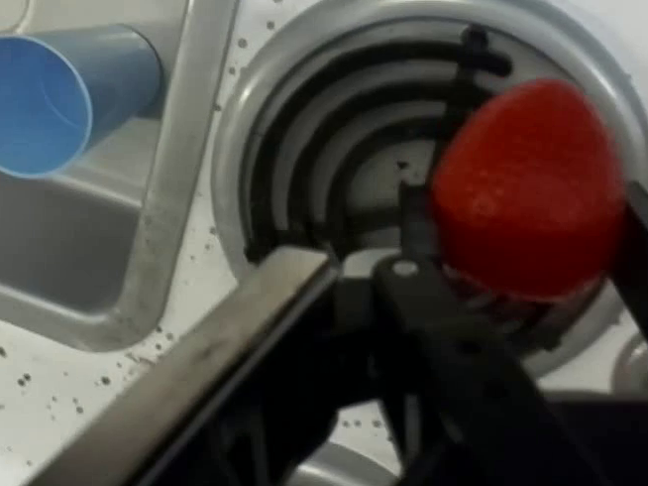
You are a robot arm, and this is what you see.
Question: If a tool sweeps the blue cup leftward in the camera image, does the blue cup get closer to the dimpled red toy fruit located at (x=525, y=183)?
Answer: No

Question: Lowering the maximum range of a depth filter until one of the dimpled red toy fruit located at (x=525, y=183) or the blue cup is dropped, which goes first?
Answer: The blue cup

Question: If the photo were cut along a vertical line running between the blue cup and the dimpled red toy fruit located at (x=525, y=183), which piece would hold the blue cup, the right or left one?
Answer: Left

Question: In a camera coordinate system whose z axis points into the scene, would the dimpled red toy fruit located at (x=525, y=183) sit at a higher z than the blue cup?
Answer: No

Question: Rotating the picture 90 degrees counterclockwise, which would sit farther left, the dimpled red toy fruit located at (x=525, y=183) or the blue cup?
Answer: The blue cup

